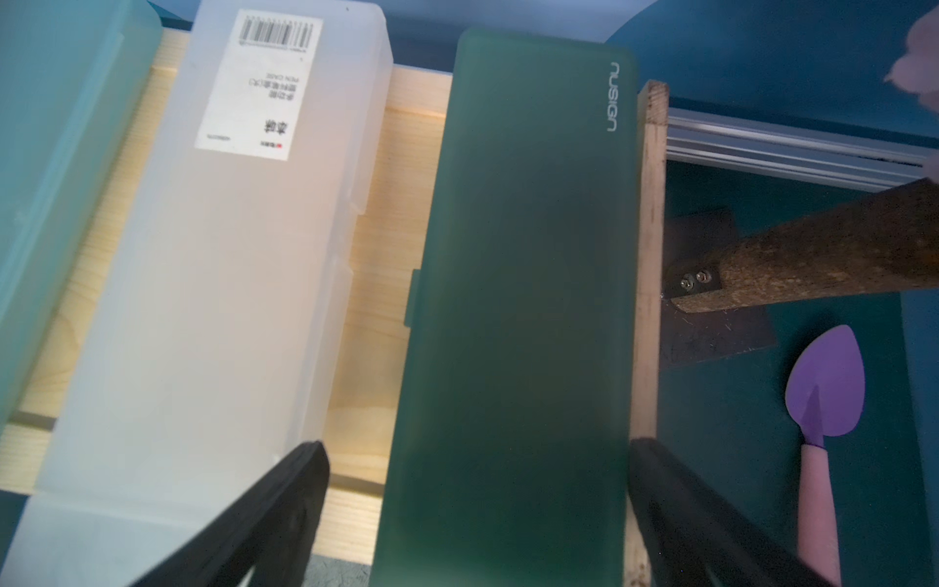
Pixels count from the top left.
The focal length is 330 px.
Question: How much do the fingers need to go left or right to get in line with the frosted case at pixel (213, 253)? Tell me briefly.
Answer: That's 90 mm left.

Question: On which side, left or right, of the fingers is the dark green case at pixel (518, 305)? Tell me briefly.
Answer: The dark green case at pixel (518, 305)? right.

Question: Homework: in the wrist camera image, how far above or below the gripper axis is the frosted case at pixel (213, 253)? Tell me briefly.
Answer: I'd say 44 mm up.

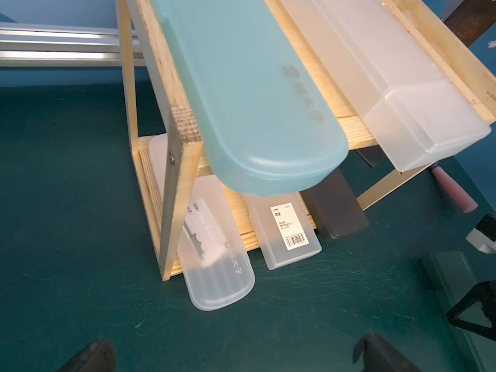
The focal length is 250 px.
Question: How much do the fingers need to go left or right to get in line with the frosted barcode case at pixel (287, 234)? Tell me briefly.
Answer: That's 58 mm right.

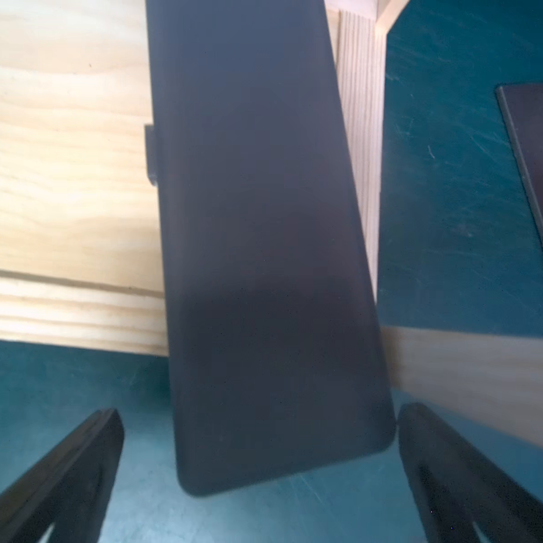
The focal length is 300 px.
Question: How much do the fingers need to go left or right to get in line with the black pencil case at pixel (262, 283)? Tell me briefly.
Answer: That's 2 mm right.

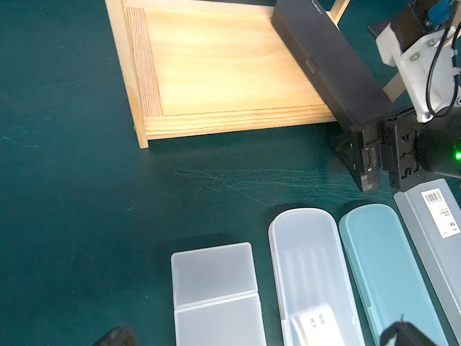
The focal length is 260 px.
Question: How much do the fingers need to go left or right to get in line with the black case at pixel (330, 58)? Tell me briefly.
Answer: That's 82 mm right.

